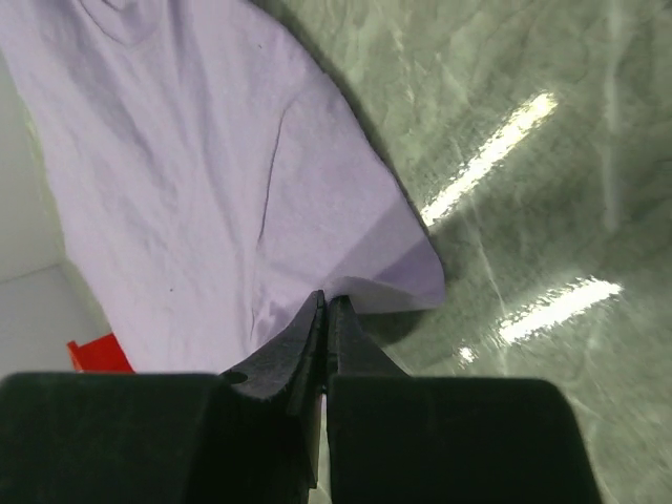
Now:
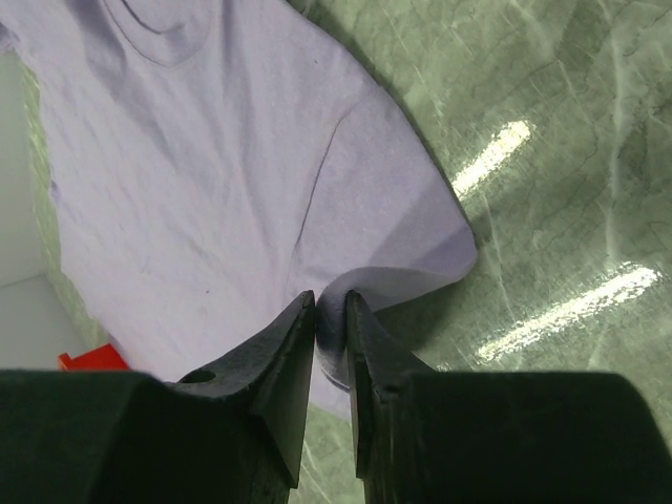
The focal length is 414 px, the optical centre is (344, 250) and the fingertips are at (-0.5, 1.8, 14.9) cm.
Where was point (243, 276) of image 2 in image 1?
[214, 270]
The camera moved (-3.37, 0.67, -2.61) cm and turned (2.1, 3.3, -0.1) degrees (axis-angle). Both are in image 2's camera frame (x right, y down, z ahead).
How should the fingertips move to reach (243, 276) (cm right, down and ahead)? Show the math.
Same point in image 1: (214, 270)
Lens distortion: small
Without the rotation = (214, 270) rotated by (-2.1, -3.3, 0.1) degrees = (187, 286)
Shift in x = 187 - 243 = -56 px
Pixels from centre = 187 - 344 = -157 px
Depth = (focal length · move right - pixels from centre · move ahead) / shift = (414 · (-3.37) - (-157) · (-2.61)) / (-56) = (-1395.18 - 409.77) / (-56) = -1804.95 / (-56) = 32.2 cm
Right of the camera = (x - centre x) · depth / focal length = (243 - 344) · 32.2 / 414 = -7.9 cm
Down from the camera = (y - centre y) · depth / focal length = (276 - 250) · 32.2 / 414 = 2.0 cm
From the fingertips = (right, down, depth) - fingertips = (-7.9, 2.0, 32.2) - (-0.5, 1.8, 14.9) = (-7.4, 0.2, 17.3) cm
Between the fingers? no
